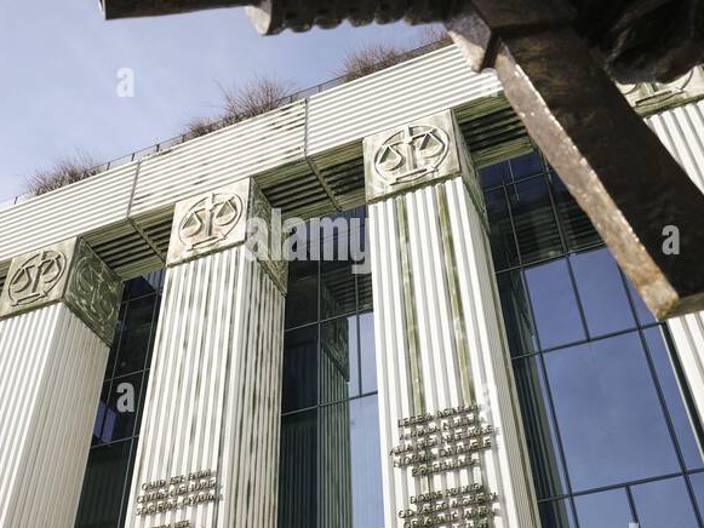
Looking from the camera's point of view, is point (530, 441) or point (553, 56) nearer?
point (553, 56)

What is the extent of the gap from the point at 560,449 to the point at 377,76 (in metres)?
6.65

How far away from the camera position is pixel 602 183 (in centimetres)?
125

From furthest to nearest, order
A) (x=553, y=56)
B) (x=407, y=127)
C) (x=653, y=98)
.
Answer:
1. (x=407, y=127)
2. (x=653, y=98)
3. (x=553, y=56)

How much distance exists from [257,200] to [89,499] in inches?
238

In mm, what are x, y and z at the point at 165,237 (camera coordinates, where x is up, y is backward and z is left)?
(454, -14510, 3304)

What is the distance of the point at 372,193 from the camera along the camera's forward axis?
40.0 ft

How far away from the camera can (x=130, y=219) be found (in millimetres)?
14111

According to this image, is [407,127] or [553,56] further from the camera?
[407,127]

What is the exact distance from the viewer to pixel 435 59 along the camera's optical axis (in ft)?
44.3

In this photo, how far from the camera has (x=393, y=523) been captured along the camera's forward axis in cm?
868

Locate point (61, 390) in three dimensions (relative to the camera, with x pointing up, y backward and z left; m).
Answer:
(-1.96, -12.55, 4.51)

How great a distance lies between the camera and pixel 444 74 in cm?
1325

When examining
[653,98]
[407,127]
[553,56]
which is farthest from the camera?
[407,127]

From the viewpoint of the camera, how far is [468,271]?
10.6 metres

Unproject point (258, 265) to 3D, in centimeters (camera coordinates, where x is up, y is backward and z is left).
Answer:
(-3, -1272, 145)

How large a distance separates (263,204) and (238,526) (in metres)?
5.70

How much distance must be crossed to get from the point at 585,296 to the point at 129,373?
8472 millimetres

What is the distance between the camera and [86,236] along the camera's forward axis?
14337 mm

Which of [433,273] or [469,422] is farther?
[433,273]

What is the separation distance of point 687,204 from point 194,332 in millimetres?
10962

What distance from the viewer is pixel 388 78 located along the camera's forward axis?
13.8 meters

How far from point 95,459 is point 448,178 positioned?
8.12m
